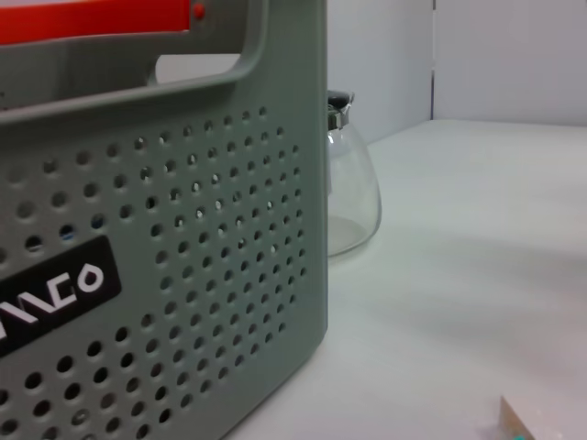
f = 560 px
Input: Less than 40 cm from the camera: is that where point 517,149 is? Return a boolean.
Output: false
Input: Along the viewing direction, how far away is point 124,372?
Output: Depth: 19.4 cm.
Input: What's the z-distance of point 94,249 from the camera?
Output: Around 17.7 cm.
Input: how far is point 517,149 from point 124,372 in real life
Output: That's roughly 62.3 cm.
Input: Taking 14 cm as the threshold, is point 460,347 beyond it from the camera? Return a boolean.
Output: true
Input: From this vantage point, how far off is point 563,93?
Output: Roughly 79.3 cm from the viewpoint.
